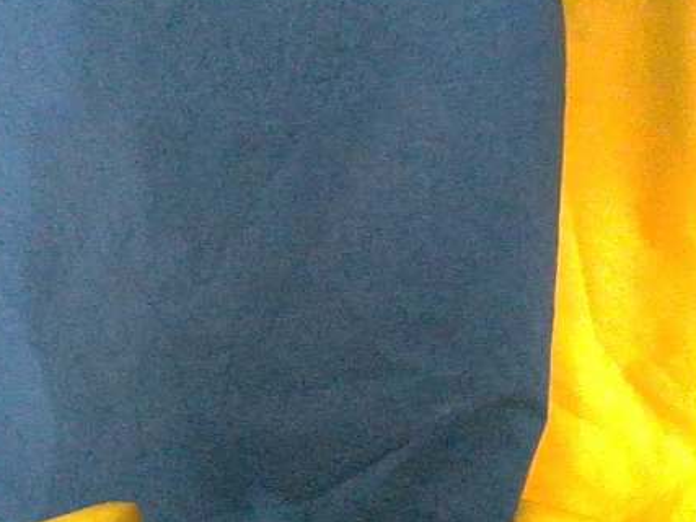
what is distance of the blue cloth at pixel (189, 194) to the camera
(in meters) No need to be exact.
0.09 meters

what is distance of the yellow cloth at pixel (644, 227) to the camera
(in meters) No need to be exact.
0.08 meters

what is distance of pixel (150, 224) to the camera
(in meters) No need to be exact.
0.09 meters

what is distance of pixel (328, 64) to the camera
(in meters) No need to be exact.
0.09 meters

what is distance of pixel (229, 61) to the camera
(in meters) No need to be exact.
0.09 meters

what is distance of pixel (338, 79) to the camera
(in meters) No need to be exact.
0.09 meters

